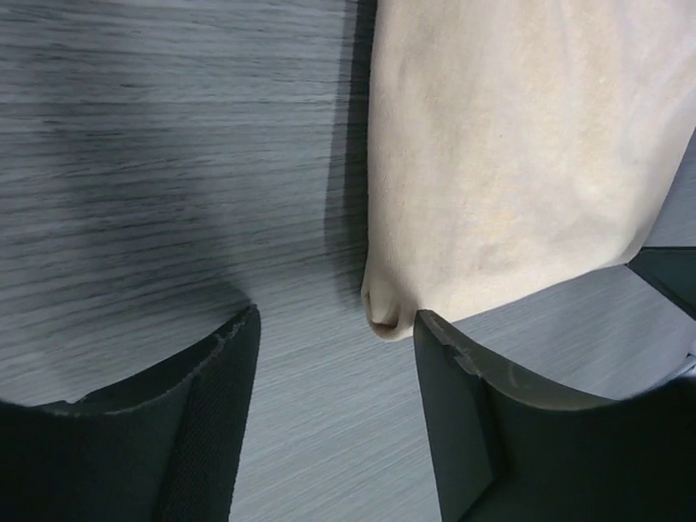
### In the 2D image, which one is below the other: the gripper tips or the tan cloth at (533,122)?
the gripper tips

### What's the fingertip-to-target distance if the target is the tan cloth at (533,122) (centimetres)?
11.3 cm

